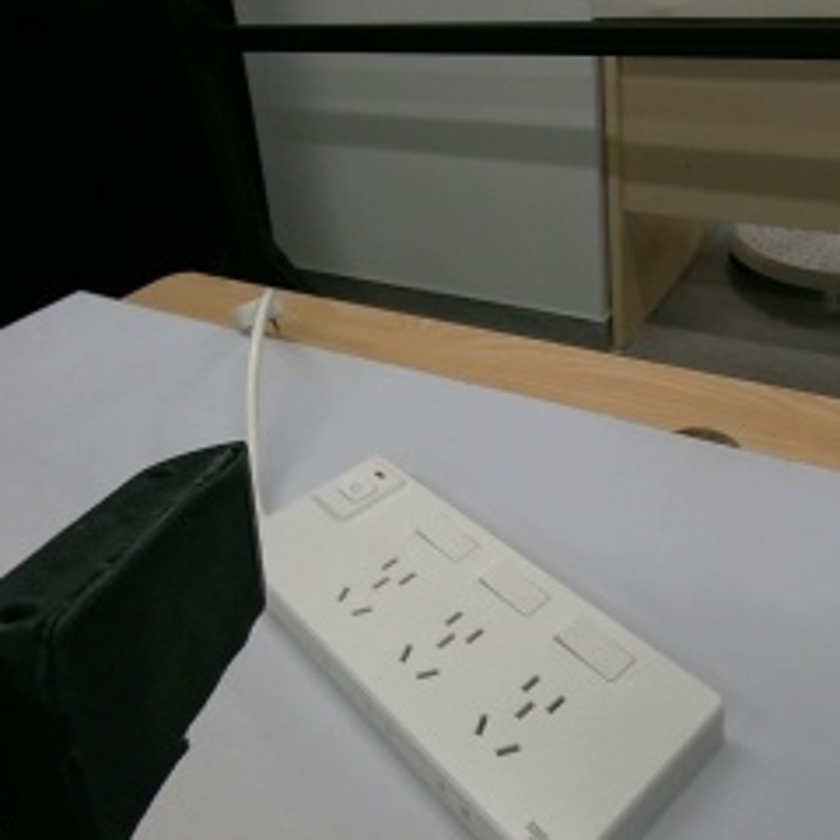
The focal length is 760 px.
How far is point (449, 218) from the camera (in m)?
1.672
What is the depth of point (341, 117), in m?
1.659
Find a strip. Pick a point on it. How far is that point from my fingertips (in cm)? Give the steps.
Where the fingertips would meet: at (597, 478), depth ≈ 11.2 cm
Strip: at (474, 663), depth ≈ 28.1 cm
Ahead = object depth − fingertip depth = 28.1 − 11.2 = 16.9 cm
Right of the fingertips ≈ -3.2 cm
Down from the fingertips ≈ 8.1 cm
Distance = √(ahead² + right² + down²) = √(16.9² + (-3.2)² + 8.1²) = 19.0 cm
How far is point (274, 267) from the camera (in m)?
1.582
